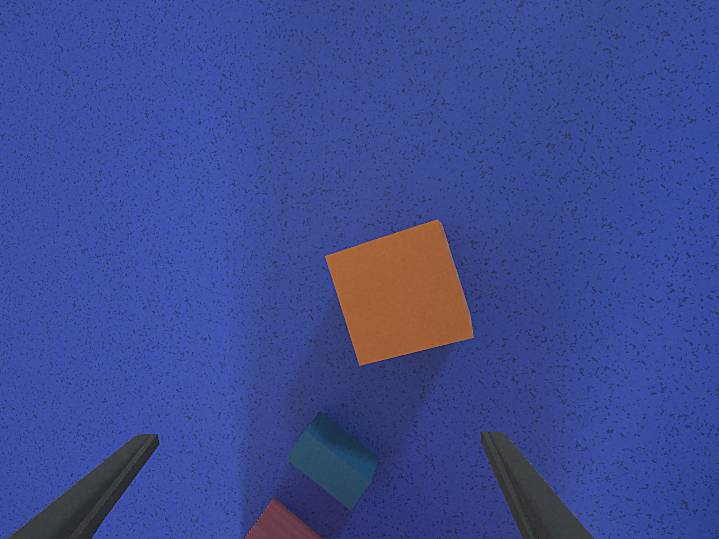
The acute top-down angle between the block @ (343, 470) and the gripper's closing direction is 34°.
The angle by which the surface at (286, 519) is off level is 90°.
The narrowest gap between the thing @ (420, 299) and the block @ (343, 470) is 1.9 inches.
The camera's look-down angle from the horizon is 76°.
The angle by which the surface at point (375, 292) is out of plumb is 90°.
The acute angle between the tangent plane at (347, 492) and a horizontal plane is 0°.
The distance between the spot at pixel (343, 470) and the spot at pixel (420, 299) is 3.5 inches.
